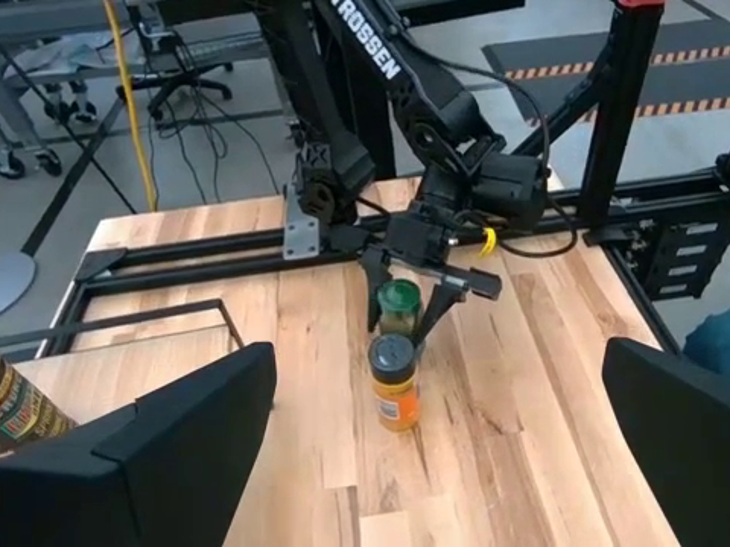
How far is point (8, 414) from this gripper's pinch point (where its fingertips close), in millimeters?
347

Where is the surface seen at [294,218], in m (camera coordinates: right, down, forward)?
(-0.106, -0.084, 0.763)

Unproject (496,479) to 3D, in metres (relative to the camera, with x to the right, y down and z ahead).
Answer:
(0.129, 0.201, 0.470)

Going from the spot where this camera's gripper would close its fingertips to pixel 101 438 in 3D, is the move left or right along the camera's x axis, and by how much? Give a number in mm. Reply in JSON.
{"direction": "left", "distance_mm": 52}

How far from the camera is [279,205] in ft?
2.721

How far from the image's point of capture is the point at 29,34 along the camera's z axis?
197.3 cm

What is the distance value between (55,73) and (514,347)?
2.306 m

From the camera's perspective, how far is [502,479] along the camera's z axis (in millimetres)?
469

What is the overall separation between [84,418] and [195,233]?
17.07 inches

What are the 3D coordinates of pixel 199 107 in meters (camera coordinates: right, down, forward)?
(-0.892, -0.905, 2.751)

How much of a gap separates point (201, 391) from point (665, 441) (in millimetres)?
79

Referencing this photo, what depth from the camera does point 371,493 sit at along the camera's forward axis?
478mm

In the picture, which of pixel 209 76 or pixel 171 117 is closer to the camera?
pixel 171 117

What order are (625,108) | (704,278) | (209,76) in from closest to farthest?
(625,108) < (704,278) < (209,76)

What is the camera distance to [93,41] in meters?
2.209

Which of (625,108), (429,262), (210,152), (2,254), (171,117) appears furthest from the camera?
(171,117)

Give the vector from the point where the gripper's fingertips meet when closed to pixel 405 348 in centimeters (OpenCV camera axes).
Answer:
(2.0, 5.0, 34.9)

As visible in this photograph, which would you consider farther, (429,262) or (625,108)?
(625,108)

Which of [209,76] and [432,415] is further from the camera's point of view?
[209,76]

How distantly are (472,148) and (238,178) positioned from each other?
6.189ft

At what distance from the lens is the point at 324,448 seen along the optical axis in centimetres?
51.7

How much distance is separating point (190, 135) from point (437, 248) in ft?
7.864

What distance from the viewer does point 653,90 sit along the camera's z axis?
2437mm

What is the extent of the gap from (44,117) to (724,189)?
3.095m

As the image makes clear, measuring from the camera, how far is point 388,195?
81.4cm

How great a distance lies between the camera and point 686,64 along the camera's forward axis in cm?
260.1

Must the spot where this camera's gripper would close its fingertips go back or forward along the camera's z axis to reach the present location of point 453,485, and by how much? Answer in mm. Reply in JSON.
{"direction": "forward", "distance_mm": 363}
